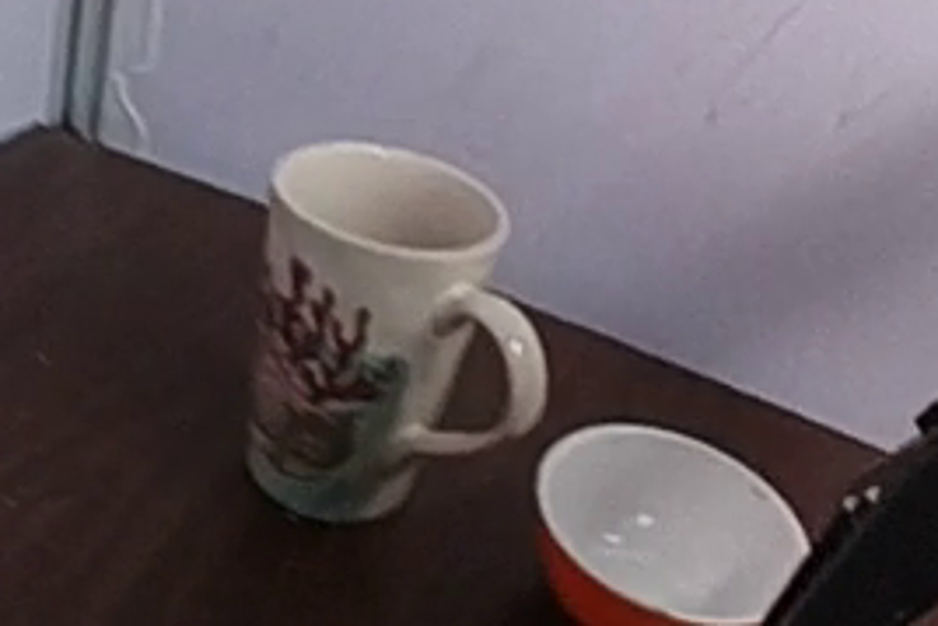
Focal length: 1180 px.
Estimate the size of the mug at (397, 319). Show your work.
Real size ≈ 14.9 cm
Edges: (397, 152), (397, 505)
Apparent size = 505 - 152 = 353 px
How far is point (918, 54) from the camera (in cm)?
58.2
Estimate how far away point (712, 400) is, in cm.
64.4
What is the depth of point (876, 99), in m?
0.604
